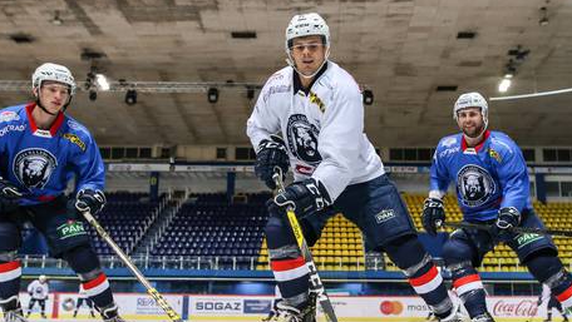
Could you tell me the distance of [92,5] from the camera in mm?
13970

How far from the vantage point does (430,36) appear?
49.3ft

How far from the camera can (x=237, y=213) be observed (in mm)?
23383

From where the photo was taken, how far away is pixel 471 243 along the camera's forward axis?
15.0 ft

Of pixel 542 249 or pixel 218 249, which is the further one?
pixel 218 249

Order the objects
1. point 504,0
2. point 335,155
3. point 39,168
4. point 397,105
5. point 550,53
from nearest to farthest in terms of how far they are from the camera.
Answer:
point 335,155 < point 39,168 < point 504,0 < point 550,53 < point 397,105

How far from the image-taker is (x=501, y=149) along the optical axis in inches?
178

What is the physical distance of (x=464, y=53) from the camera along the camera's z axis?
629 inches

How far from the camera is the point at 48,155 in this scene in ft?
14.0

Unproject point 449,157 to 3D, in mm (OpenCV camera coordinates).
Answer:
(1348, -31, 4772)

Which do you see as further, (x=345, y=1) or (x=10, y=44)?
(x=10, y=44)

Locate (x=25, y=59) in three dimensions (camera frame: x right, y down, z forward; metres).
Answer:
(-7.36, -2.87, 17.12)

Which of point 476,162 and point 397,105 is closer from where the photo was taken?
point 476,162

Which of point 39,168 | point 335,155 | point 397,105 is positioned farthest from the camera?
point 397,105

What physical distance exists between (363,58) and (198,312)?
26.5ft

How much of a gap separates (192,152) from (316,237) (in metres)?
22.8

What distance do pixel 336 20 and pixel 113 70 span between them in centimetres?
730

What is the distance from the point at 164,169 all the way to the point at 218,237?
579 centimetres

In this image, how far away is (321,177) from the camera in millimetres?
2923

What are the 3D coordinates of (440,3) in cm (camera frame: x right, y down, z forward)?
(353, -360, 1328)

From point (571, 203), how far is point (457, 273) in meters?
22.3

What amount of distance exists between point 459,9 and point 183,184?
1688 centimetres

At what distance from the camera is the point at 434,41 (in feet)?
50.2
